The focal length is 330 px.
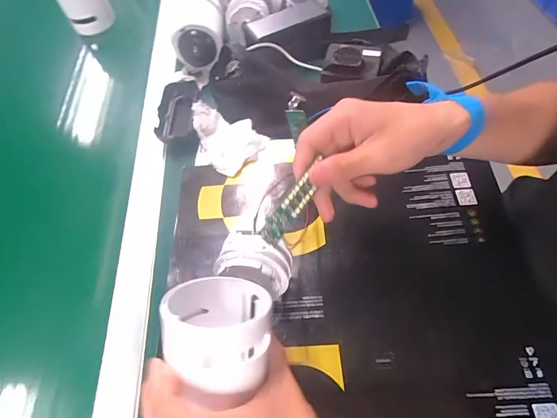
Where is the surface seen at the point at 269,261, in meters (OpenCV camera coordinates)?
(-0.008, 0.046, 0.293)

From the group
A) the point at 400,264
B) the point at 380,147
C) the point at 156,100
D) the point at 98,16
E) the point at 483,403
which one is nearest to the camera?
the point at 380,147

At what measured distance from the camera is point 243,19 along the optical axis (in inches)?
19.99

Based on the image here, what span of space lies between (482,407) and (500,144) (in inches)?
8.84

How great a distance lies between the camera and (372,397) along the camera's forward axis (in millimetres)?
288

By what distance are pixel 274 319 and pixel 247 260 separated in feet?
0.257

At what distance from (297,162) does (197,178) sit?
7.60 inches

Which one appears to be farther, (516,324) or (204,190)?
(204,190)

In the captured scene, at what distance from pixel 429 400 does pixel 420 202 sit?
7.77 inches

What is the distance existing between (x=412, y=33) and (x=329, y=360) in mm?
1911

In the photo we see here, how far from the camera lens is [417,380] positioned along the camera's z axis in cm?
29.3

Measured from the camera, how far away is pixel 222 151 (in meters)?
0.425

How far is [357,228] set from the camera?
0.370 m

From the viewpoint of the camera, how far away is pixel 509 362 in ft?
0.969

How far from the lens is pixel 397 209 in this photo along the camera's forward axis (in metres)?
0.378

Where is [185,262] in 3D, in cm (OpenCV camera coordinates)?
(-10.1, 5.8, 36.4)

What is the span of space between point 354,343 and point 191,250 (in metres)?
0.194

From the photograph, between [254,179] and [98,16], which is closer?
[254,179]

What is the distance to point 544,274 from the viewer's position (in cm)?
30.4

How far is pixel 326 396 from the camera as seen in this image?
0.952 feet

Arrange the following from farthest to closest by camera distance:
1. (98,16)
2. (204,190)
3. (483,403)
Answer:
(98,16), (204,190), (483,403)

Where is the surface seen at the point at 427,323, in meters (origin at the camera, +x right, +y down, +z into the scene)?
(0.141, 0.109, 0.318)

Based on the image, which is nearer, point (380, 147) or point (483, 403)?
point (380, 147)
